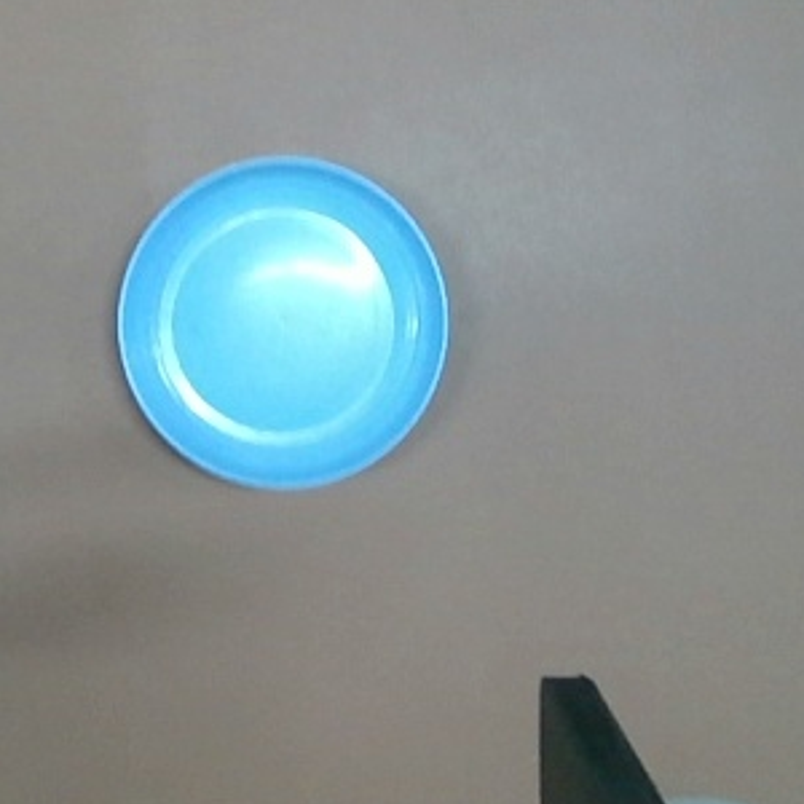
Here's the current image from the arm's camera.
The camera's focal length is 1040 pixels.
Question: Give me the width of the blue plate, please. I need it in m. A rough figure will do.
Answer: 0.20 m

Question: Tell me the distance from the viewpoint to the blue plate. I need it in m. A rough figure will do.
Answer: 0.64 m

